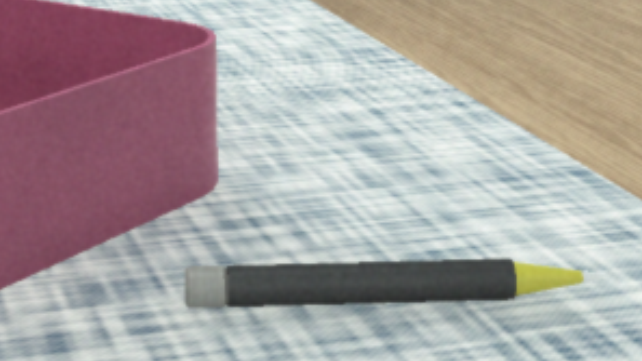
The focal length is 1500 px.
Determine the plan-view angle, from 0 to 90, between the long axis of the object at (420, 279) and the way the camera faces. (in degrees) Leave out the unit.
83
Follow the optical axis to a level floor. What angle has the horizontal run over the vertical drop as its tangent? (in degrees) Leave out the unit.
71
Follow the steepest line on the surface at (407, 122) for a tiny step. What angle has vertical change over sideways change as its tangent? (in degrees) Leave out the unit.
0
